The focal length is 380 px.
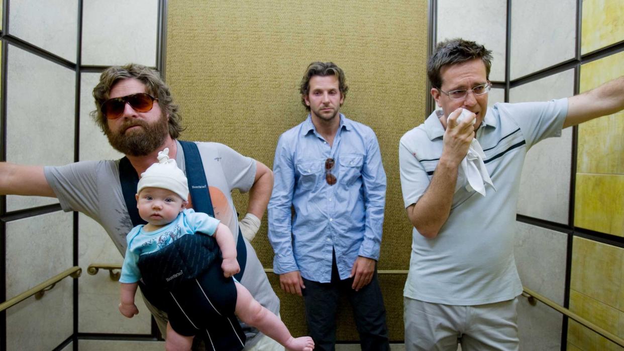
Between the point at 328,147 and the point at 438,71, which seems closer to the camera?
the point at 438,71

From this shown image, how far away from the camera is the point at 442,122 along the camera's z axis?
163 cm

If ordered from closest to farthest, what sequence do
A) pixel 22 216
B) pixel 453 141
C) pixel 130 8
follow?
pixel 453 141 → pixel 22 216 → pixel 130 8

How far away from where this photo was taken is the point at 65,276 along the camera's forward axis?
91.4 inches

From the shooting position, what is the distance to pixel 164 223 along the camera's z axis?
122 cm

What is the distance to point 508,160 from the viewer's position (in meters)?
1.53

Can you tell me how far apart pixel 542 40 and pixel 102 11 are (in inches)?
108

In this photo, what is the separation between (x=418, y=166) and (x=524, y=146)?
1.42ft

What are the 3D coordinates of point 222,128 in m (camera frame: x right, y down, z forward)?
(-0.61, -0.32, 2.55)

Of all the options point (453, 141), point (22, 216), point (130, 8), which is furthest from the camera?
point (130, 8)

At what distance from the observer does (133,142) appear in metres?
1.34

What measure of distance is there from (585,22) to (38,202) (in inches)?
118

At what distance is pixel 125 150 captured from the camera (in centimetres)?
135

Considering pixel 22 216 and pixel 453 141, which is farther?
pixel 22 216

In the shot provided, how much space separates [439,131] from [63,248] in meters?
2.33

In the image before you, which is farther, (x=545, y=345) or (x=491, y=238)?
(x=545, y=345)

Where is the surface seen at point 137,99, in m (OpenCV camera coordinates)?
(-0.64, -0.28, 1.39)

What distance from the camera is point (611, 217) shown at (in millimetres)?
1661

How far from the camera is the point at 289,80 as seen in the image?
256 centimetres

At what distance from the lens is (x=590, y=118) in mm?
1509

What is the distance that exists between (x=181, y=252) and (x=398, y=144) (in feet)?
5.90

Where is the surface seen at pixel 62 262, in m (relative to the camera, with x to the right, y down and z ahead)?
(-1.56, 0.55, 2.36)

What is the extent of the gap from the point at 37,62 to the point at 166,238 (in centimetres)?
160
